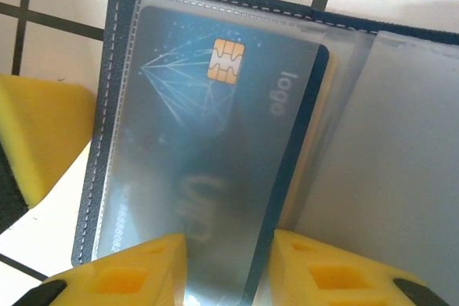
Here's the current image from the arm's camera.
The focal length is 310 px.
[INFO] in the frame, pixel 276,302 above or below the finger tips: below
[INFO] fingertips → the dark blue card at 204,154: 29 mm
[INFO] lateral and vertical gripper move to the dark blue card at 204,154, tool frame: 6 mm to the left, 27 mm up
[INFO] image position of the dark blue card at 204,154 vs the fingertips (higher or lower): higher
